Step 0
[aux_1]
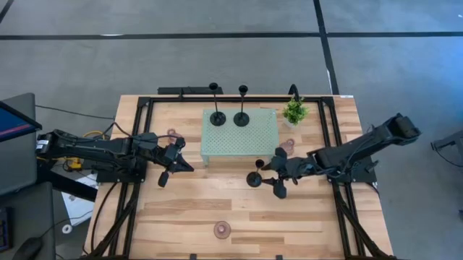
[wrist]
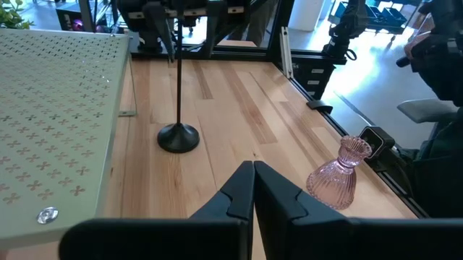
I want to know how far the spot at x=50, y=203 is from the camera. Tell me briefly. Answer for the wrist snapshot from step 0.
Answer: 13.9 cm from the camera.
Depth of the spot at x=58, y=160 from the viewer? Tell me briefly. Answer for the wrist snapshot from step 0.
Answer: Approximately 16.4 cm.
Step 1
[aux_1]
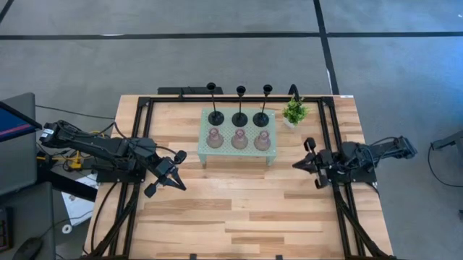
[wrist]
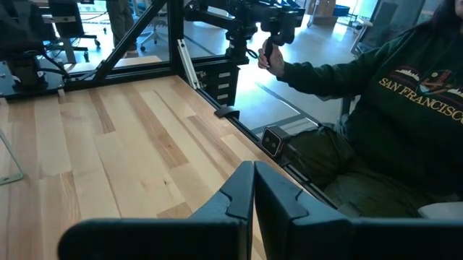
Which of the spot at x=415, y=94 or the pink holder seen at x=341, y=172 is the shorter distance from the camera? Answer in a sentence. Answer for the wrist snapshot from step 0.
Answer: The pink holder seen at x=341, y=172 is nearer.
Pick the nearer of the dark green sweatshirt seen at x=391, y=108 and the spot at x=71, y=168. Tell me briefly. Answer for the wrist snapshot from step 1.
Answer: The spot at x=71, y=168, by the look of it.
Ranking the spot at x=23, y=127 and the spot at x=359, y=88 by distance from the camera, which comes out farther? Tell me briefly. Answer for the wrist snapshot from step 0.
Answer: Farther: the spot at x=359, y=88
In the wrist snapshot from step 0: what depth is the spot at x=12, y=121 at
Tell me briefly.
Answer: Depth: 18.9 cm.
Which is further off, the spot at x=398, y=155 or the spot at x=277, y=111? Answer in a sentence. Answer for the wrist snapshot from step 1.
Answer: The spot at x=277, y=111 is further.
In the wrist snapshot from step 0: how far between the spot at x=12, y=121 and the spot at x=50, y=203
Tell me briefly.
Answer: Close to 10.2 cm.
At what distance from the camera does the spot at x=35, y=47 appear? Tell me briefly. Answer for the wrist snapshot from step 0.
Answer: Around 30.3 cm.
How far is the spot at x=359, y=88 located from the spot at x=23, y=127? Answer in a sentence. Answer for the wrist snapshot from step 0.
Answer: My estimate is 306.9 cm.
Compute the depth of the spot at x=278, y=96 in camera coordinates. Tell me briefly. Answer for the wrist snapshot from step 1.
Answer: Looks like 254.8 cm.
